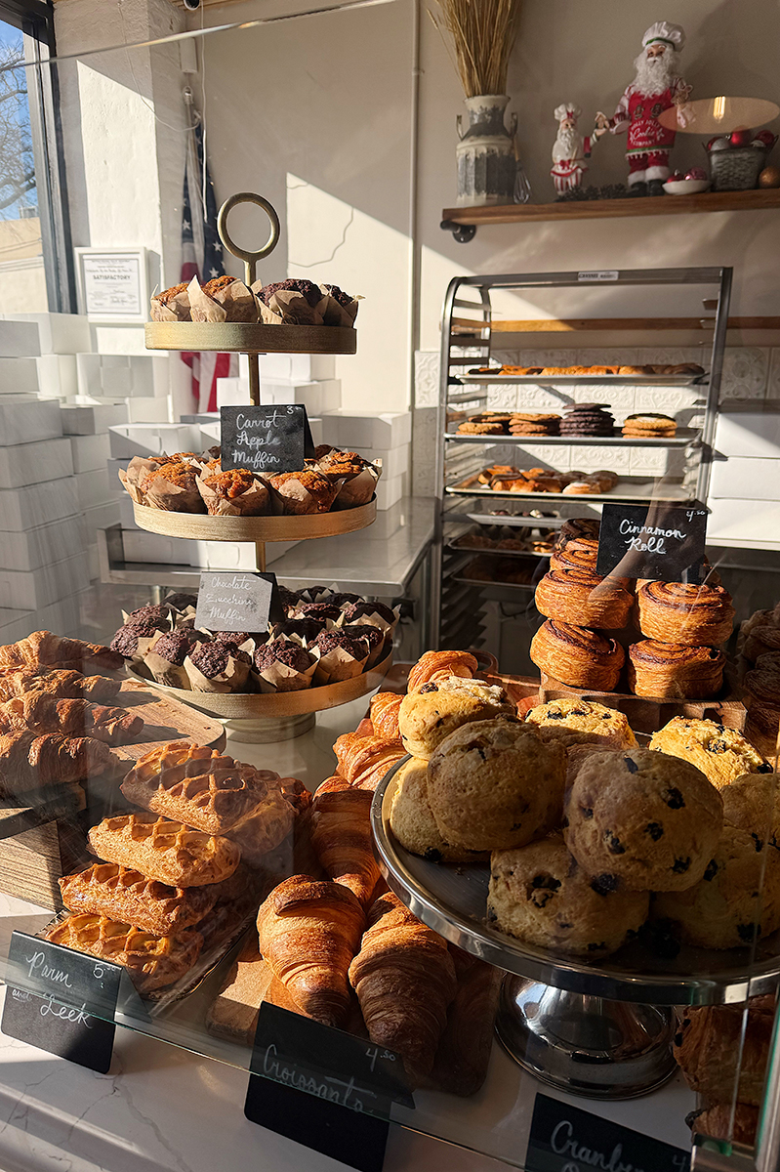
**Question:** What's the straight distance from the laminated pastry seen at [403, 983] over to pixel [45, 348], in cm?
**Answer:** 69.2

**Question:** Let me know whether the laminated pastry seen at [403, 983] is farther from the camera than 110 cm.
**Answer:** no

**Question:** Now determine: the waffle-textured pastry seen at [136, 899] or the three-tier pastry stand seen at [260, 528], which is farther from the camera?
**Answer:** three-tier pastry stand

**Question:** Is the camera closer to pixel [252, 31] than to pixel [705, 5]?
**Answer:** no

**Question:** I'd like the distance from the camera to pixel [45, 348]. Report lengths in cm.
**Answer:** 97.8

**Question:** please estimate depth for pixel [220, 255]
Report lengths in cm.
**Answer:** 92.6

